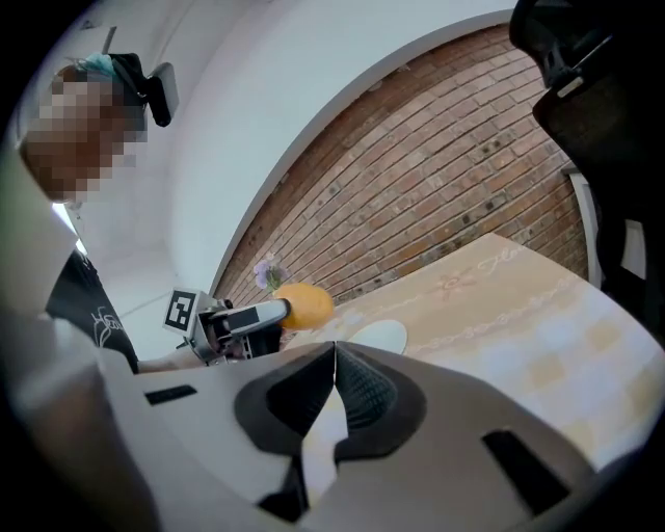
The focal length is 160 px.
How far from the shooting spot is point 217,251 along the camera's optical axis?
112.8 cm

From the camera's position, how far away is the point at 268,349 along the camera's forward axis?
21.7cm

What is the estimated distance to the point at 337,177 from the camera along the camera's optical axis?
25.97 inches

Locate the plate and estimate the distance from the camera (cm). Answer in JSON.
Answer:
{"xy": [380, 336], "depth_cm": 30.3}

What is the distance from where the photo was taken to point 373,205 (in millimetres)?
633

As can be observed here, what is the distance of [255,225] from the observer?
3.307 ft

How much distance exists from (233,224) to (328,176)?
688mm

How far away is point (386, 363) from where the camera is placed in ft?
0.249

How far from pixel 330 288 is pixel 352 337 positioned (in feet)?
1.716

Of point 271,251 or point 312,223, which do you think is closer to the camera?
point 312,223

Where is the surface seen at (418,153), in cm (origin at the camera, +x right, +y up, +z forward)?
(32.3, 42.8, 48.5)

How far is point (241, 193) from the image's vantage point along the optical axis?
2.551 ft

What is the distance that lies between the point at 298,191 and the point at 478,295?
83.3cm

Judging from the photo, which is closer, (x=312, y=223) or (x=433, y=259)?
(x=433, y=259)

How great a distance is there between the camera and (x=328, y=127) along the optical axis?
0.586 m

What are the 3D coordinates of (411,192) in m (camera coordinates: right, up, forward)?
(0.306, 0.282, 0.547)

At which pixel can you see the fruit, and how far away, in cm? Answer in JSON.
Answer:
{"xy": [302, 307], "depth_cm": 20.2}

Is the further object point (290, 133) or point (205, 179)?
point (205, 179)

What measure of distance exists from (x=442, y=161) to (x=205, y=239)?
1739mm
